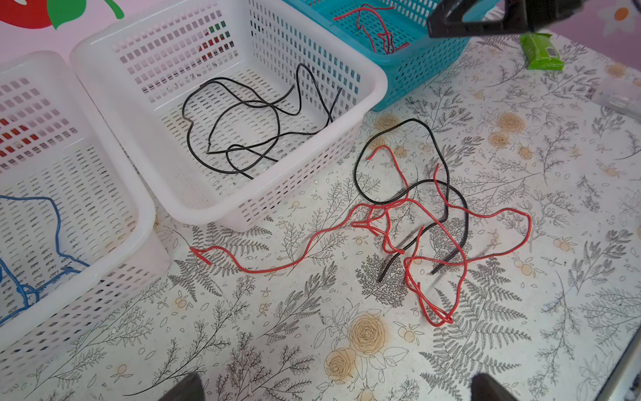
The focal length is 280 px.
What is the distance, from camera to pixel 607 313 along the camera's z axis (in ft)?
0.840

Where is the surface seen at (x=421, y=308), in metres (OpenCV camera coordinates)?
(0.109, 0.109, 0.282)

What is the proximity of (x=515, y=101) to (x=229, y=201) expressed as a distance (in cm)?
43.2

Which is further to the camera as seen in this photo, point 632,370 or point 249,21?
point 249,21

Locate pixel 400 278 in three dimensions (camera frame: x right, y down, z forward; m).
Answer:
(0.091, 0.084, 0.302)

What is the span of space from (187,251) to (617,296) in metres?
0.485

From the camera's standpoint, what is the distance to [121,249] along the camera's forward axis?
0.239 m

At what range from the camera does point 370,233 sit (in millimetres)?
335

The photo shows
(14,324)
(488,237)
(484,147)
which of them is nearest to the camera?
(14,324)

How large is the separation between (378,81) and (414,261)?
19.3cm

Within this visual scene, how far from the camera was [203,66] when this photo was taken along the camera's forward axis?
47.3cm

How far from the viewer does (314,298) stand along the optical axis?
30.3 centimetres

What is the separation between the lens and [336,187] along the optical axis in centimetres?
37.3

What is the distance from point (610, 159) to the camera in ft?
1.132

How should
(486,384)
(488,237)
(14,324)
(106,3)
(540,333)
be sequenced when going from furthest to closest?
(106,3)
(488,237)
(540,333)
(14,324)
(486,384)

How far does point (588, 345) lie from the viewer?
244mm

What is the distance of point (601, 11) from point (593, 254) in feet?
1.449

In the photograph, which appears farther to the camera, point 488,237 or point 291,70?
point 291,70

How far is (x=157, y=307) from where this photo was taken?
320mm

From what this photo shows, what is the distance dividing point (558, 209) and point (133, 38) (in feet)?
1.920

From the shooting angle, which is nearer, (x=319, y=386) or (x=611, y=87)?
(x=319, y=386)

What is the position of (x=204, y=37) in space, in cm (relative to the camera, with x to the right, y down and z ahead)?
(-17.3, -22.9, 46.0)

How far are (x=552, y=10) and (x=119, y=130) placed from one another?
0.388 meters
